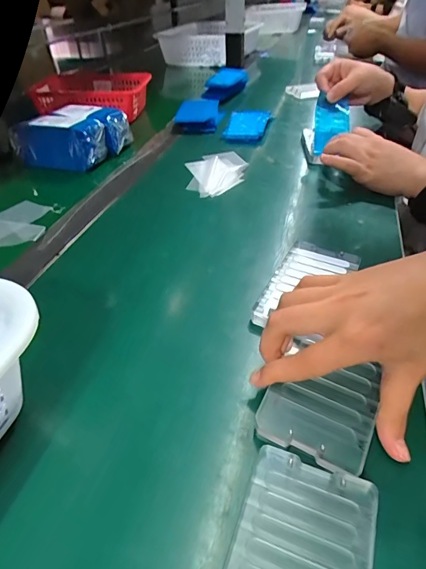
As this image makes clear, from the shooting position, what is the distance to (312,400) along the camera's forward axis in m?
0.251

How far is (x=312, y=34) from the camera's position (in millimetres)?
1646

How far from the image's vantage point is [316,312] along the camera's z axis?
0.790 ft

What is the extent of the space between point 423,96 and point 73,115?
58.4cm

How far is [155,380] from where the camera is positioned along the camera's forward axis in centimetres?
30.8

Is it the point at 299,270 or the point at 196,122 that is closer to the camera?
the point at 299,270

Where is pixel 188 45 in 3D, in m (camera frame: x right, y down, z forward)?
(-0.067, -0.648, 1.047)

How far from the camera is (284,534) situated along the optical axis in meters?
0.201

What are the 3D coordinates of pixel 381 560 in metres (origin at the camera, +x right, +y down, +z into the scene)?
(0.087, 0.143, 0.200)

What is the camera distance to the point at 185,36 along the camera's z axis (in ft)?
3.403

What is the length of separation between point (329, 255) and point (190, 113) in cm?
45.5

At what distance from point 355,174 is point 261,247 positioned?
17.1 centimetres

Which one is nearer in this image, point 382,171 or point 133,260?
point 133,260

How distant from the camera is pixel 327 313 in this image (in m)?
0.237

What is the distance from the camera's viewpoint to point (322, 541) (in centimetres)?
19.8

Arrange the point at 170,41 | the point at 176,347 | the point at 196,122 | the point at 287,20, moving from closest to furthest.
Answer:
the point at 176,347 → the point at 196,122 → the point at 170,41 → the point at 287,20

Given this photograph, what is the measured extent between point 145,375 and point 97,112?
0.463 metres

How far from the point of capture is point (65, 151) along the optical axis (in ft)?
1.858

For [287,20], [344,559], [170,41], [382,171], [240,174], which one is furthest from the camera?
[287,20]

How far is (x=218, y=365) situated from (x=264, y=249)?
0.158m

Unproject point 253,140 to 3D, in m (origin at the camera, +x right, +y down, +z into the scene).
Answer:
(0.067, -0.238, 0.639)

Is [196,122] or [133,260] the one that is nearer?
[133,260]

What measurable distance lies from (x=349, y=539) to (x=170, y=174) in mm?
481
